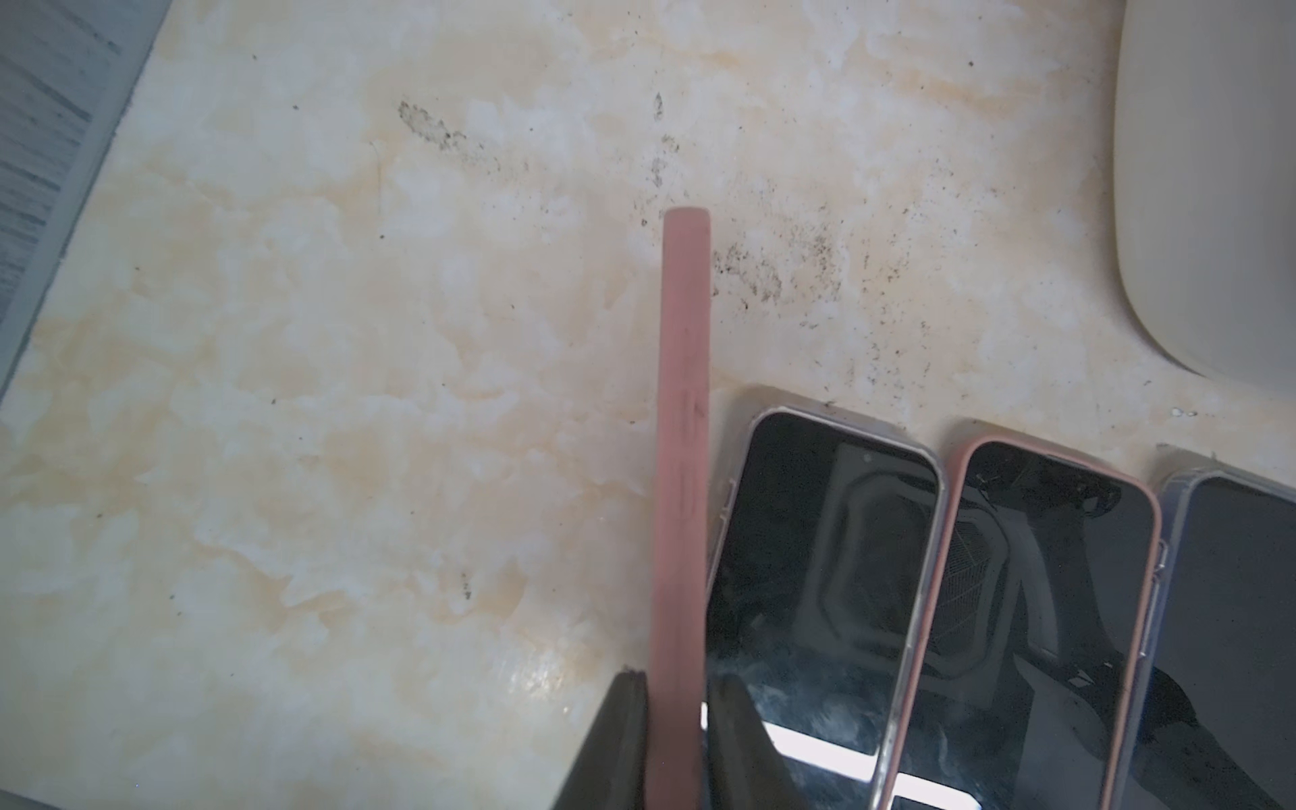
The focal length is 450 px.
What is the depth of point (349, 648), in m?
0.156
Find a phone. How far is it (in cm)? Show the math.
Pixel: (1019, 715)
Edge pixels: (932, 608), (1140, 643)
Size in pixels = sqrt((1140 - 932)**2 + (643 - 608)**2) = 211 px
Actual size ~ 7.4 cm
Distance = focal length * actual size / size in pixels = 450 * 7.4 / 211 = 15.8 cm
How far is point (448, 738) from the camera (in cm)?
15.4
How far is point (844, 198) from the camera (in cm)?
17.8
